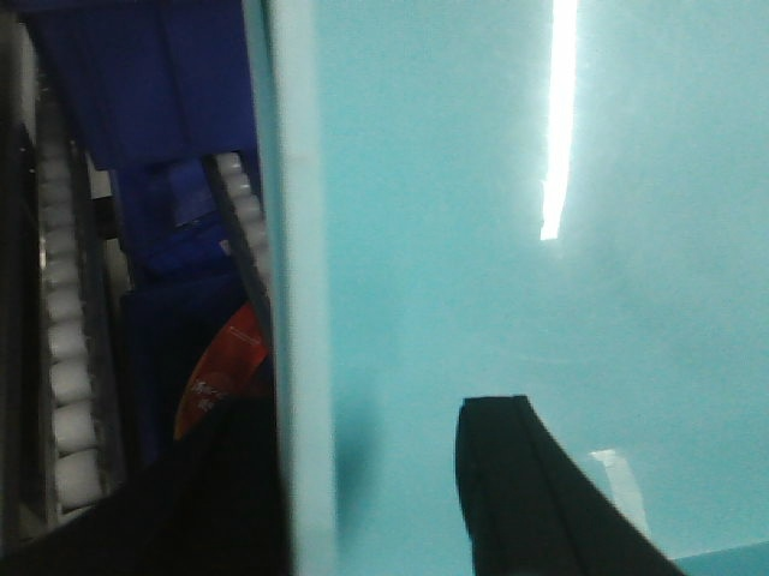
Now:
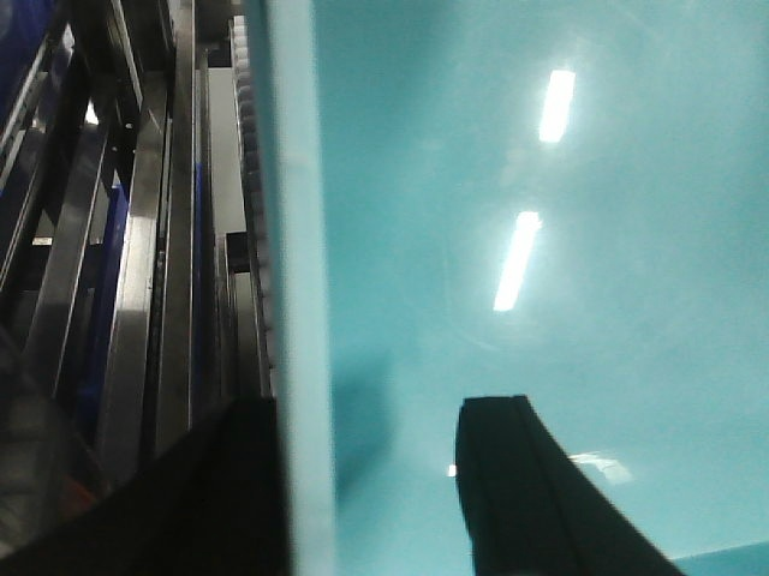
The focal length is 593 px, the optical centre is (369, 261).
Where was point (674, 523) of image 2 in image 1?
[673, 523]
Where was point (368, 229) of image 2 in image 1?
[365, 228]
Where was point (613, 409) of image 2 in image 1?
[612, 408]
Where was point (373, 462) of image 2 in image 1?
[370, 462]
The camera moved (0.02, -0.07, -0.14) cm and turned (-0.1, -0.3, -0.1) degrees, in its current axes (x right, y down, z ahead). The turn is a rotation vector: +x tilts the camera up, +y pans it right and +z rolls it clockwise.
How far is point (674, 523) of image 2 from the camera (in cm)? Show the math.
Match in image 1: (673, 523)
Lens distortion: small
Corrected for the turn = (673, 523) rotated by (0.1, 0.3, 0.1) degrees = (676, 523)
Shift in x = 676 - 674 = 2 px, too small to triangulate
Estimated depth: about 19.5 cm
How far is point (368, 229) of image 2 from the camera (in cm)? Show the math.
Match in image 1: (365, 228)
Lens distortion: small
Corrected for the turn = (365, 228) rotated by (0.1, 0.3, 0.1) degrees = (368, 227)
Shift in y = 227 - 229 = -2 px, too small to triangulate
Estimated depth: about 17.0 cm
